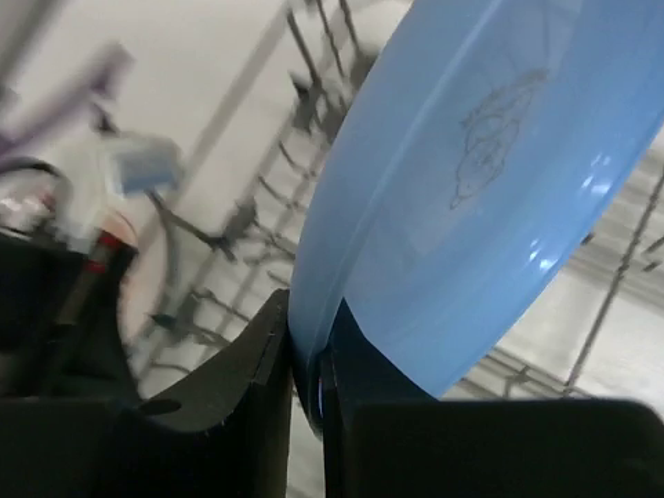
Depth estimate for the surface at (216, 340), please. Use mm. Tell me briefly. From the viewpoint of this photo, the surface at (216, 340) is 468 mm away.
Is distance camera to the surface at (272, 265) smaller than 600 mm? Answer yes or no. Yes
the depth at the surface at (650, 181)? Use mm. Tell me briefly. The surface at (650, 181) is at a depth of 416 mm.
